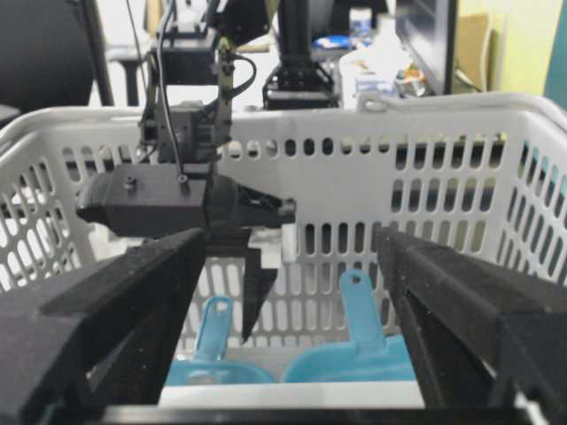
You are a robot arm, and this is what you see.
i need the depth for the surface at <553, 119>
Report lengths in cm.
About 40.9 centimeters

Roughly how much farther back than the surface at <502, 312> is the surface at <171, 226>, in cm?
About 25.3 centimeters

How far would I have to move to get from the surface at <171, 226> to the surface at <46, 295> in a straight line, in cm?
About 24.8 centimeters

